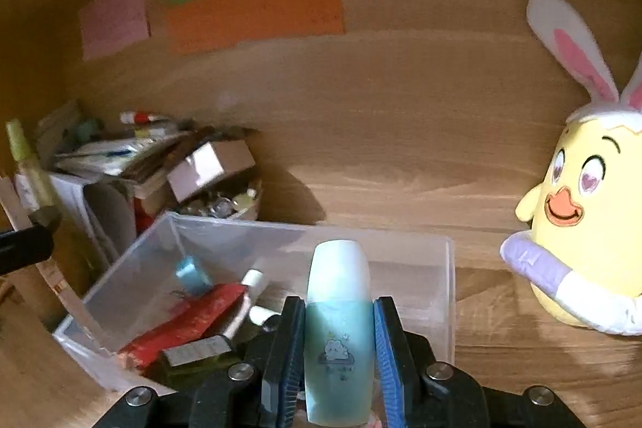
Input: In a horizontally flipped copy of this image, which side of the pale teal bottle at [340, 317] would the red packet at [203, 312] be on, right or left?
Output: right
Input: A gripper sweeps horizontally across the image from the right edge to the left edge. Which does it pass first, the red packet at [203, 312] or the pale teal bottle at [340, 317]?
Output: the pale teal bottle
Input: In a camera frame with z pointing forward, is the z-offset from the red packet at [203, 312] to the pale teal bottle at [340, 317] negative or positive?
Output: negative
